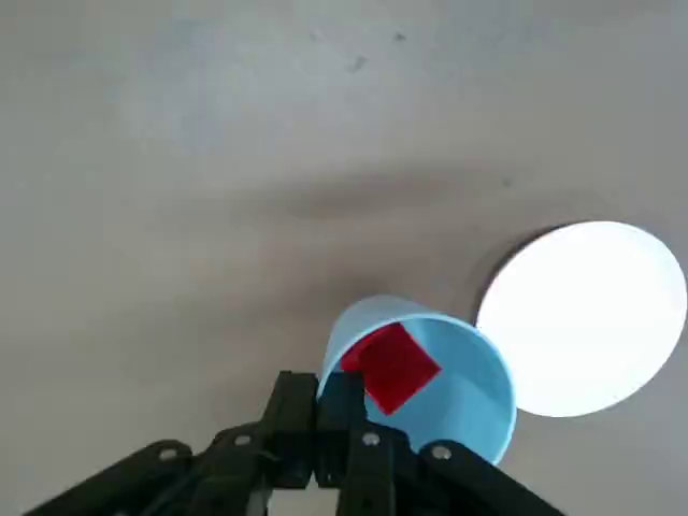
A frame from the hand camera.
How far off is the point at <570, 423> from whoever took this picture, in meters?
0.404
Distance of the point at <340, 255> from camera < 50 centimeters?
Yes.
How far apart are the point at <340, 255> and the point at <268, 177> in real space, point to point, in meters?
0.083
